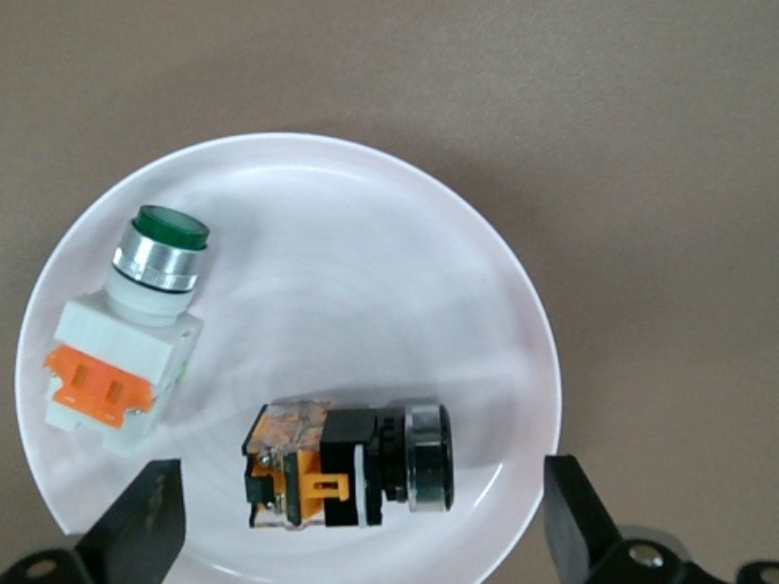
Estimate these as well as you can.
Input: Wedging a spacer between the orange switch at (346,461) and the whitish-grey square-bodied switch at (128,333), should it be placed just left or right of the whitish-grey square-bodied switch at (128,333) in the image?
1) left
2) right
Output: 2
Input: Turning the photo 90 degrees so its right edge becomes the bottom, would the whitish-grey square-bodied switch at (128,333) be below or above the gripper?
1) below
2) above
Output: 2
